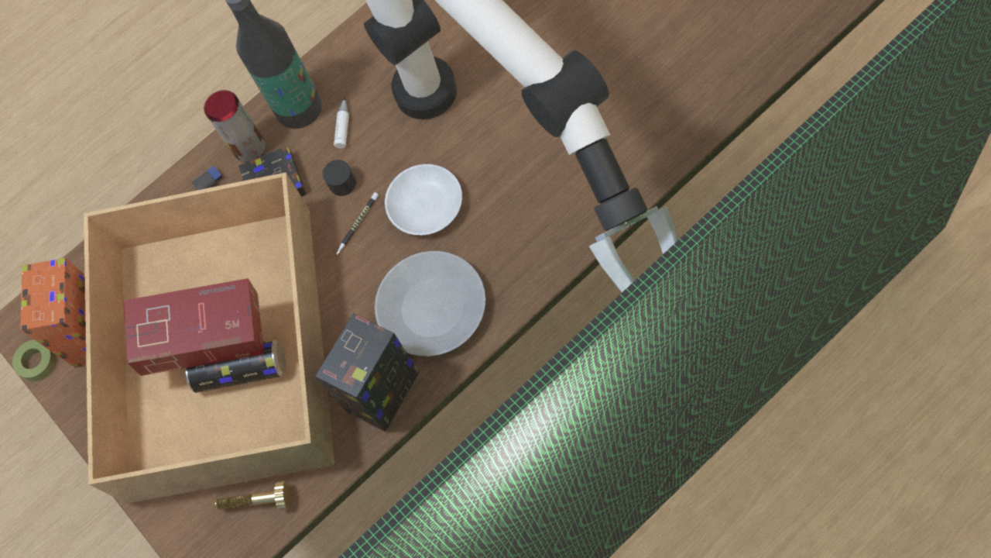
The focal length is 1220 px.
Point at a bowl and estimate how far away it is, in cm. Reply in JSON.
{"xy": [423, 199], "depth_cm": 181.9}
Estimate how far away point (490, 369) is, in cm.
253.2
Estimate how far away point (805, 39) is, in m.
1.836
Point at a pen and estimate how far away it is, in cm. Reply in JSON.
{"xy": [358, 221], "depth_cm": 181.6}
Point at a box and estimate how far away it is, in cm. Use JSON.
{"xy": [368, 372], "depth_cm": 155.3}
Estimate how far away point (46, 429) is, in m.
2.619
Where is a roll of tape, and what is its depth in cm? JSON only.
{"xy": [25, 355], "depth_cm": 180.4}
